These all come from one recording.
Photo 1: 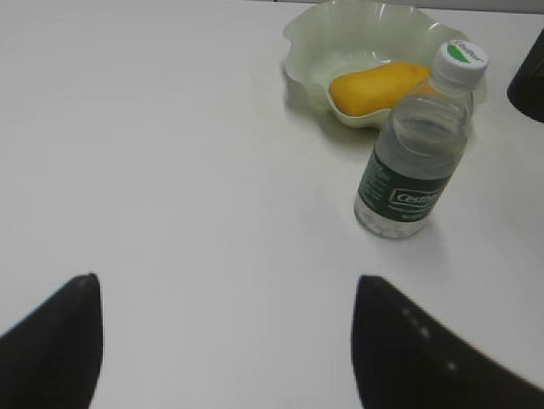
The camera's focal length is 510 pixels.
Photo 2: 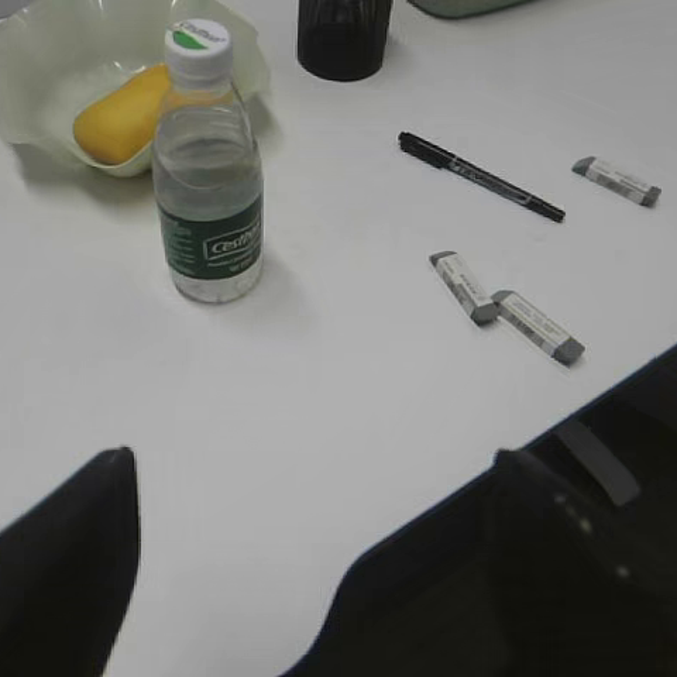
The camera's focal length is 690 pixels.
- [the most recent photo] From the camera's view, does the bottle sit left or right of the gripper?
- left
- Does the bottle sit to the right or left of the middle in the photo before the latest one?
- right
